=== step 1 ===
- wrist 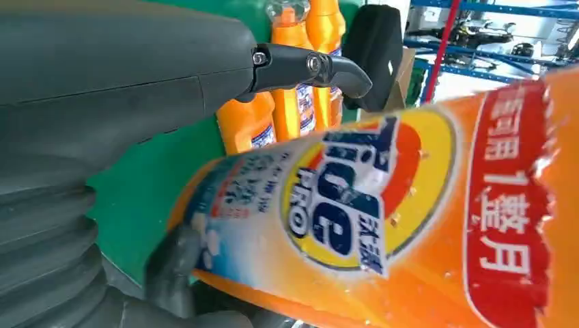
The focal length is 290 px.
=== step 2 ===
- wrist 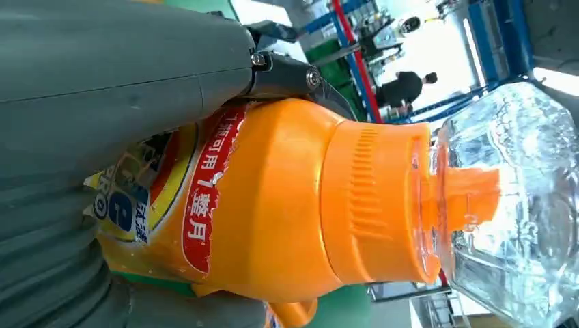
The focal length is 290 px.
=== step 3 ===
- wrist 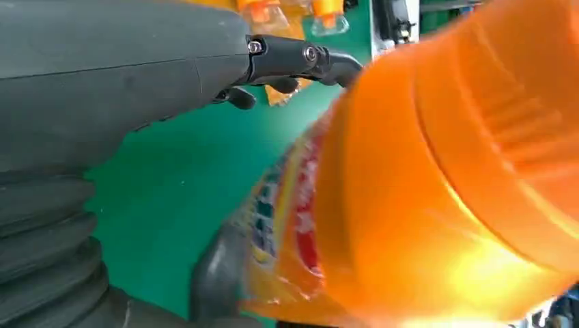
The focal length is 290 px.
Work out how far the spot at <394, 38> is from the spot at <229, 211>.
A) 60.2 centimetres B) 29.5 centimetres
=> A) 60.2 centimetres
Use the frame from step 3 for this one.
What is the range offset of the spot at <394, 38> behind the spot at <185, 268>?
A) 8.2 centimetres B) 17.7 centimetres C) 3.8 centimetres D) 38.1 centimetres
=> D) 38.1 centimetres
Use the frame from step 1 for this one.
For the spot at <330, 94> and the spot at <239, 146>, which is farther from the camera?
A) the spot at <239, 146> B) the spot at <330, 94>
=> B) the spot at <330, 94>
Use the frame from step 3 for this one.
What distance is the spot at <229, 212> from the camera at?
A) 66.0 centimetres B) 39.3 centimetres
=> B) 39.3 centimetres
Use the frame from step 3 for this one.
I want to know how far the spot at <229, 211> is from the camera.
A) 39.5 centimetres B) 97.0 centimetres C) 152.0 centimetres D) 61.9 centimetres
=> A) 39.5 centimetres
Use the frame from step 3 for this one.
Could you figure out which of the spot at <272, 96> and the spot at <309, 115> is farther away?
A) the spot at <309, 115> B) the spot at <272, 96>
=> A) the spot at <309, 115>
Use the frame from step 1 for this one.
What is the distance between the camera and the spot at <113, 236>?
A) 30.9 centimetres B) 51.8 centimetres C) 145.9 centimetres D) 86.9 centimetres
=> A) 30.9 centimetres
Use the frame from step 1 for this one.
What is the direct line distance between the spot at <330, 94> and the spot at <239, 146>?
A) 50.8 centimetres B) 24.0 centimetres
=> B) 24.0 centimetres
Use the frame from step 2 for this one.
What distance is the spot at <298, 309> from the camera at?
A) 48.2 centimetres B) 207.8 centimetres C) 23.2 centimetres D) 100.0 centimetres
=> A) 48.2 centimetres
